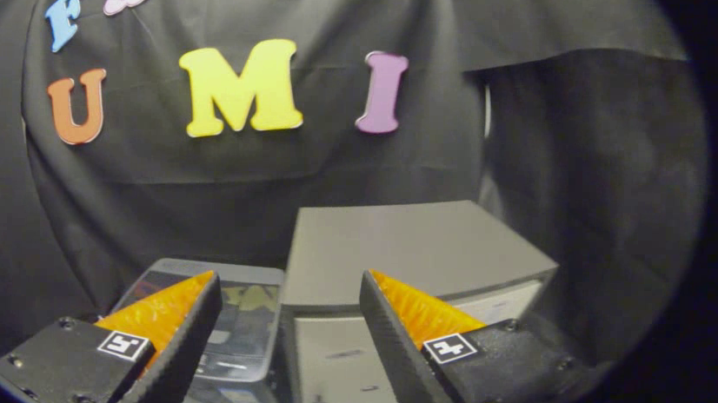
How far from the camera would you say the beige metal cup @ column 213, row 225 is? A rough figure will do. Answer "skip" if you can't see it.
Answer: skip
What's the range from the camera to the grey box-shaped cabinet @ column 421, row 251? A rough figure will do. Answer "skip" if you can't see it.
Answer: 38 centimetres
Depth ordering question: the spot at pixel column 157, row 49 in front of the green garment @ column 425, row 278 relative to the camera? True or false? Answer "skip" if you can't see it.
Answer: skip
